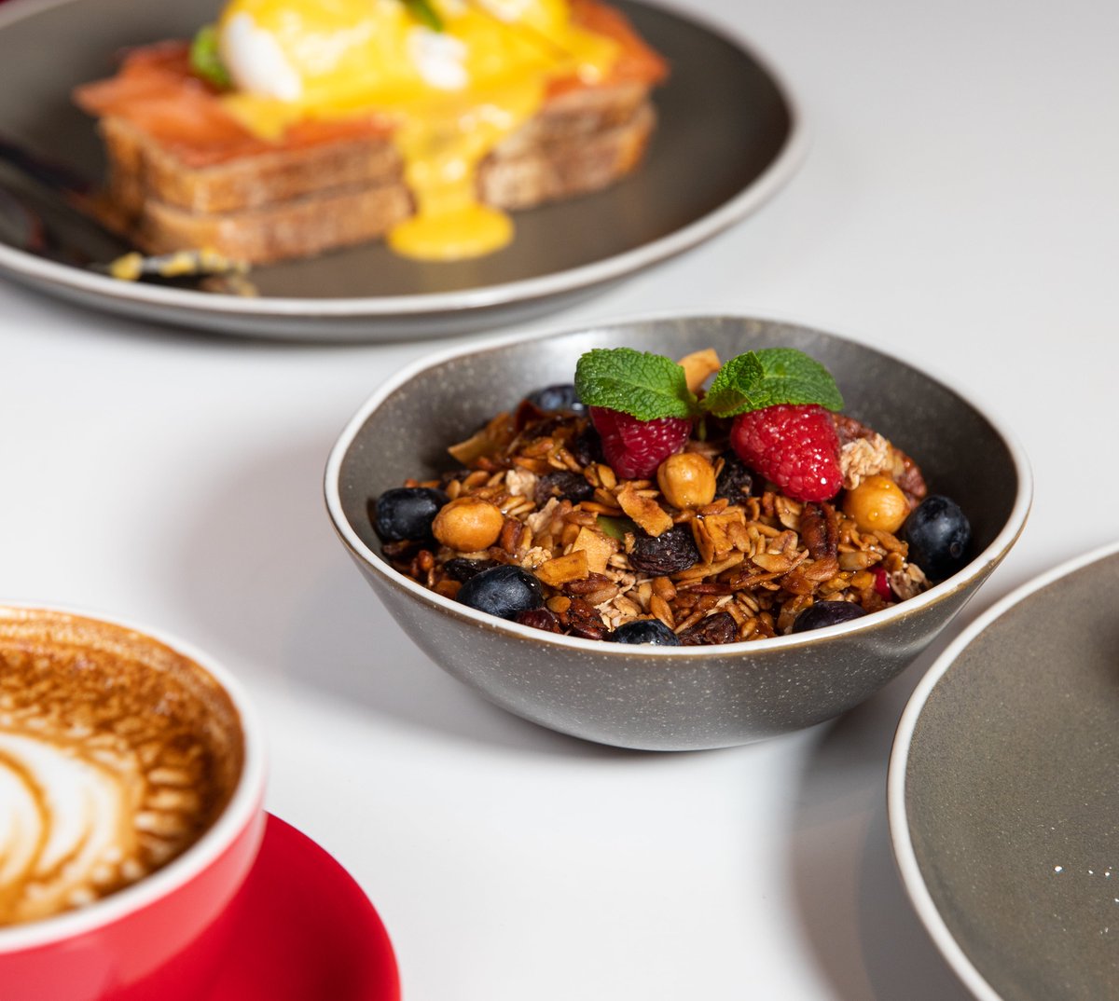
[INFO] est. length of the blueberry at pixel <503, 592>: 1.6 cm
[INFO] the speckled bowl at pixel <672, 675> long side: 12.9 cm
